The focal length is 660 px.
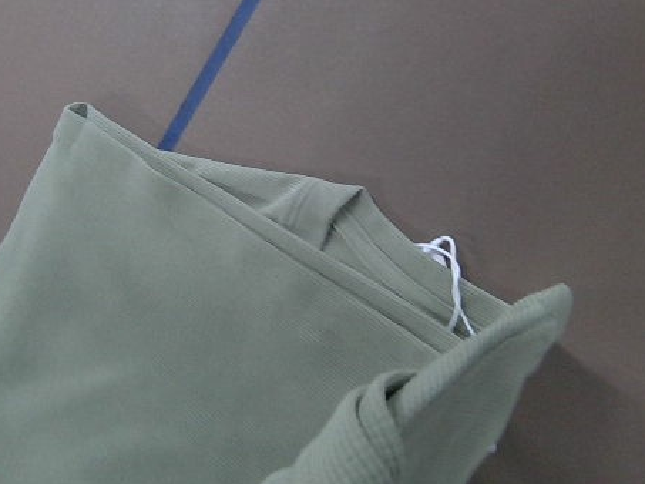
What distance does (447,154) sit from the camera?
34.1 centimetres

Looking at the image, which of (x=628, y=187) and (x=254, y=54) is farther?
(x=254, y=54)

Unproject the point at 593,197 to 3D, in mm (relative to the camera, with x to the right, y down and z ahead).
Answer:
(129, -22, 324)

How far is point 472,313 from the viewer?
33.3cm

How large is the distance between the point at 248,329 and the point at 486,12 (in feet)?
0.687

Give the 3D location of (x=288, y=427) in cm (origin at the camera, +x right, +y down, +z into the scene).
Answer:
(-1.8, 9.7, 35.1)

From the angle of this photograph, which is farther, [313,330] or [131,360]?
[131,360]

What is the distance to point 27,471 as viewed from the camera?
0.382m

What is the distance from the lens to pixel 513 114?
33.5cm

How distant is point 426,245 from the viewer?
33.9 centimetres

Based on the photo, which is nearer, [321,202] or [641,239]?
[641,239]

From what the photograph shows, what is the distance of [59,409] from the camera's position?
381 millimetres

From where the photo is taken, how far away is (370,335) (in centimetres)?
34.3

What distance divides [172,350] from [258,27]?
0.190 meters

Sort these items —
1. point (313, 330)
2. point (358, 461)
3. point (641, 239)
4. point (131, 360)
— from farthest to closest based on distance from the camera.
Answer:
point (131, 360) → point (313, 330) → point (641, 239) → point (358, 461)

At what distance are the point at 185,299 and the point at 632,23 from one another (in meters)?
0.270

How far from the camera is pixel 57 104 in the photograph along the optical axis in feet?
1.297

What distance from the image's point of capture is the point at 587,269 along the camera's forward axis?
323 mm

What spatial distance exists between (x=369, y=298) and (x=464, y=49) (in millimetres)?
139

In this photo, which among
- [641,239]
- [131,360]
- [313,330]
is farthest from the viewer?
[131,360]

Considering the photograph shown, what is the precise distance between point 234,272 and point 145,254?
5.5 cm

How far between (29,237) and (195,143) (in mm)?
122

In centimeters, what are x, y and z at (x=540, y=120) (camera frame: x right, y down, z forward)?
(10.8, -6.1, 33.2)
